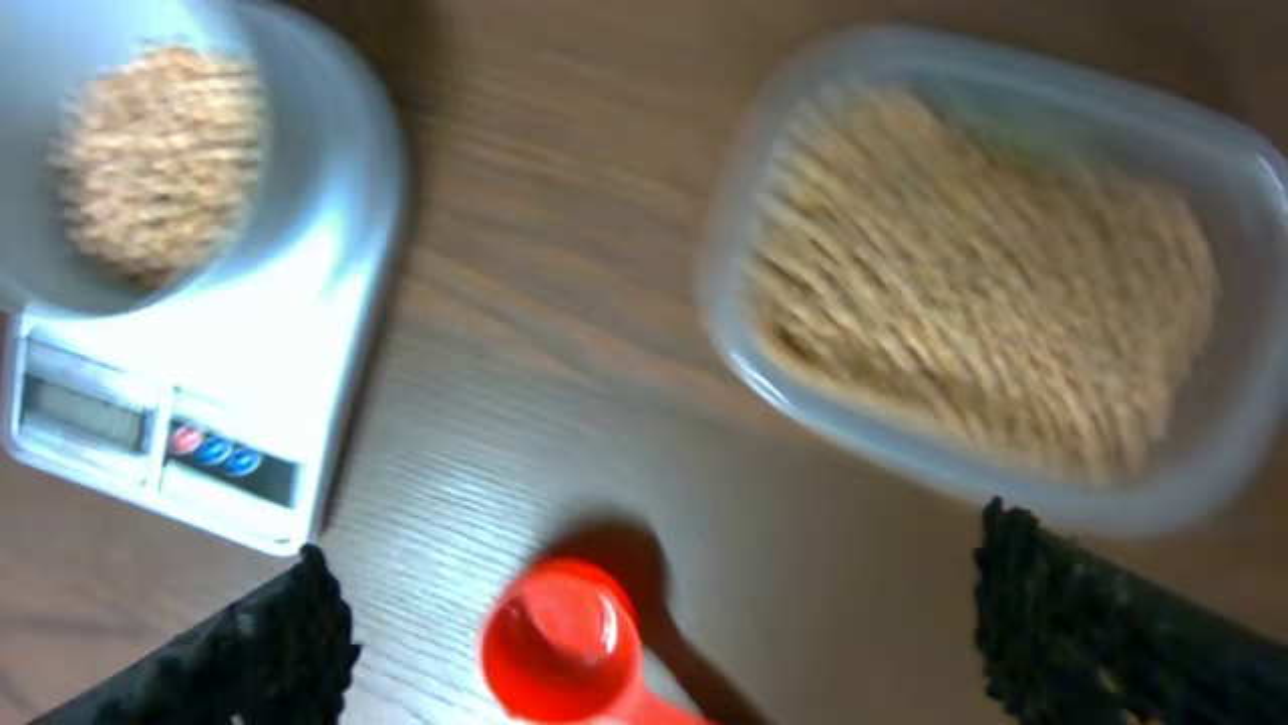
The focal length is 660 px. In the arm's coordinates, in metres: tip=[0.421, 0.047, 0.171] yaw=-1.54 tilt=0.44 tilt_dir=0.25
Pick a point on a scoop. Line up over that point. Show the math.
Scoop: pixel (560, 647)
Spot straight below the gripper: (683, 441)
Error right in the picture: about -0.052 m
Error up in the picture: about -0.089 m
Picture right, in the arm's axes = (cos(yaw), sin(yaw)) = (cos(-1.54), sin(-1.54)) = (0.031, -1.000)
Picture up, in the arm's axes = (-sin(yaw), cos(yaw)) = (1.000, 0.031)
Move = error right * picture right + error up * picture up = -0.052 * (0.031, -1.000) + (-0.089) * (1.000, 0.031) = (-0.091, 0.049) m
Target = tip + move = (0.421, 0.047) + (-0.091, 0.049) = (0.330, 0.096) m
Distance to move = sqrt((-0.091)^2 + 0.049^2) = 0.103 m
Lined up before the move (within 0.02 m)? 0.103 >= 0.02, so no
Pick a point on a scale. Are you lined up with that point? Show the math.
Scale: pixel (182, 399)
Spot straight below the gripper: (683, 441)
Error right in the picture: about -0.216 m
Error up in the picture: about 0.015 m
Picture right, in the arm's axes = (cos(yaw), sin(yaw)) = (cos(-1.54), sin(-1.54)) = (0.031, -1.000)
Picture up, in the arm's axes = (-sin(yaw), cos(yaw)) = (1.000, 0.031)
Move = error right * picture right + error up * picture up = -0.216 * (0.031, -1.000) + 0.015 * (1.000, 0.031) = (0.008, 0.216) m
Target = tip + move = (0.421, 0.047) + (0.008, 0.216) = (0.429, 0.263) m
Distance to move = sqrt(0.008^2 + 0.216^2) = 0.216 m
Lined up (within 0.02 m)? 0.216 >= 0.02, so no
